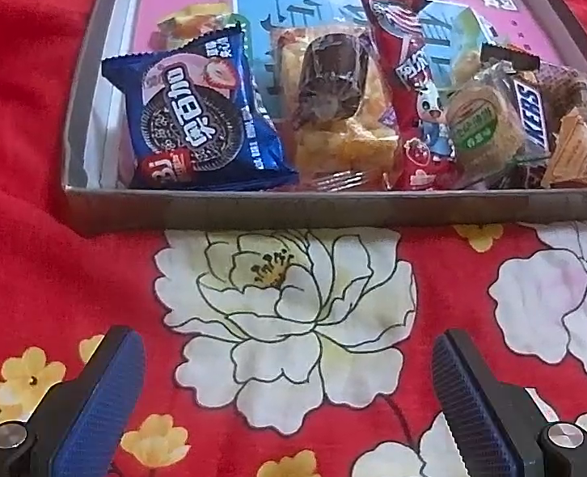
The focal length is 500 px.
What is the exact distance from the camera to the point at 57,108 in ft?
0.72

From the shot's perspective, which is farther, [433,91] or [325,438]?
[433,91]

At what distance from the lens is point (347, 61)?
0.18 m

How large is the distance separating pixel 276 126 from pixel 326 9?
0.391ft

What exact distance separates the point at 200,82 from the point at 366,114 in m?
0.07

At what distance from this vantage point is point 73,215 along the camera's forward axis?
182 mm

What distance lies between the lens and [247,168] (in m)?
0.18

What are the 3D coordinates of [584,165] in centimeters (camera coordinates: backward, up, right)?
(-19.9, 3.2, 13.3)

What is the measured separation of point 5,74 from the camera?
0.23 m

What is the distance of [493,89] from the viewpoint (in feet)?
0.68

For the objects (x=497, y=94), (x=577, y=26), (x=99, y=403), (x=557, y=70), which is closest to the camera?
(x=99, y=403)

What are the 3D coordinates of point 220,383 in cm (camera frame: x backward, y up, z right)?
(-17.8, -5.4, -2.7)

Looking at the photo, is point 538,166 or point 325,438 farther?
point 538,166

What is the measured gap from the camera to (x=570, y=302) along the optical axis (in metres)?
0.22

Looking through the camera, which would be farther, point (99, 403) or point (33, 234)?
point (33, 234)

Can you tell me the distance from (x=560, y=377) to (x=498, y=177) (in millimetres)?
96

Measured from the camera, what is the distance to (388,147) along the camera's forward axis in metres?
0.20

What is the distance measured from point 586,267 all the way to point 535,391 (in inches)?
3.07

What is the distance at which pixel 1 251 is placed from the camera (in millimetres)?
174

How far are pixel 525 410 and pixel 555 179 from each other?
0.15m

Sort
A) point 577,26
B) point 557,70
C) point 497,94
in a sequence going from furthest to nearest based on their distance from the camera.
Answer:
point 577,26
point 557,70
point 497,94

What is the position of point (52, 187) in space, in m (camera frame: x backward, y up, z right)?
(-0.201, 0.021, -0.106)

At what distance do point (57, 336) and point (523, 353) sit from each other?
19.3cm
